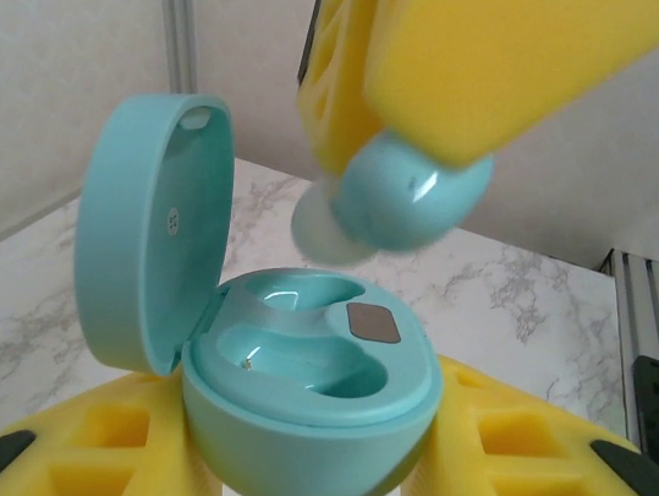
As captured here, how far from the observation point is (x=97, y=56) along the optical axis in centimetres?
64.7

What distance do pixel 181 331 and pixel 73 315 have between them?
48.0 cm

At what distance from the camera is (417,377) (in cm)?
6.6

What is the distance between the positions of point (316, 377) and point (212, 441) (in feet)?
0.059

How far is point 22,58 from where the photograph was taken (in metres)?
0.547

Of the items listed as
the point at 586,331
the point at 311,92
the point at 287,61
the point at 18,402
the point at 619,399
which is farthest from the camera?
the point at 287,61

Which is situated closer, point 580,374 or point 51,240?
point 580,374

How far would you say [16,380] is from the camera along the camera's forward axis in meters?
0.418

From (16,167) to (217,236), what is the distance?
63.0 centimetres

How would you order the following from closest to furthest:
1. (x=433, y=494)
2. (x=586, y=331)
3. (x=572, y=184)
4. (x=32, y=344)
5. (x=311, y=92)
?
(x=433, y=494) < (x=311, y=92) < (x=32, y=344) < (x=586, y=331) < (x=572, y=184)

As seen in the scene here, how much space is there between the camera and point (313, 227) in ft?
0.208

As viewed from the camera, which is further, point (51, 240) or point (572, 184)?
point (572, 184)

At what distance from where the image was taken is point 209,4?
73.7 cm

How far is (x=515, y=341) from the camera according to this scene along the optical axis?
53.0cm

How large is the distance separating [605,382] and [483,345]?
123mm

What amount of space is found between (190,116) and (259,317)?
3.4 centimetres

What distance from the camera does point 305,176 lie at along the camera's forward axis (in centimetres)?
83.7

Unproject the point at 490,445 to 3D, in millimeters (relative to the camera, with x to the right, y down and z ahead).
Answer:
(23, 28, 69)

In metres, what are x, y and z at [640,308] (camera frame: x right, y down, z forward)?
(0.379, 0.073, 0.598)

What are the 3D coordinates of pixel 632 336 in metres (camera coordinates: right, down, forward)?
(0.345, 0.100, 0.557)

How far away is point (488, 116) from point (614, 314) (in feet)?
2.075

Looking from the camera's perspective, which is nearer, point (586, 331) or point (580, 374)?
point (580, 374)

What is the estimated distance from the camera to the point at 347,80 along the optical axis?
2.62 inches
